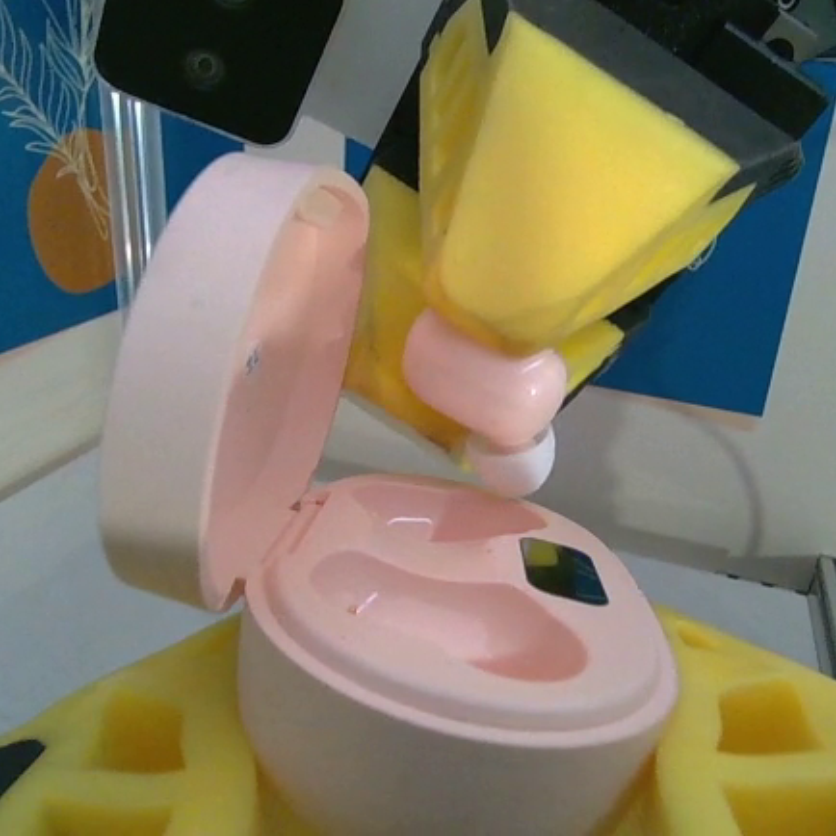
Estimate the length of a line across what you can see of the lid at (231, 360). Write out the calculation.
Physical span ~ 4.0 cm
Edges: (182, 600), (273, 161)
Span in pixels = sqrt((273 - 182)**2 + (600 - 161)**2) = 448 px
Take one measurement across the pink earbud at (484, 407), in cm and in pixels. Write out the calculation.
Physical span ~ 1.9 cm
Edges: (407, 382), (551, 430)
Span in pixels = sqrt((551 - 407)**2 + (430 - 382)**2) = 152 px
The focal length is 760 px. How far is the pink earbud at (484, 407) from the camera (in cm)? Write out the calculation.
Distance from the camera = focal length * physical span / span in pixels = 760 * 1.9 / 152 = 9.5 cm
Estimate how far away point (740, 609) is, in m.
0.62
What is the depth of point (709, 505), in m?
0.72
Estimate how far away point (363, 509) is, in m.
0.08
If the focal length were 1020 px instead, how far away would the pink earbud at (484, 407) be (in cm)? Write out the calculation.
Distance from the camera = focal length * physical span / span in pixels = 1020 * 1.9 / 152 = 12.8 cm
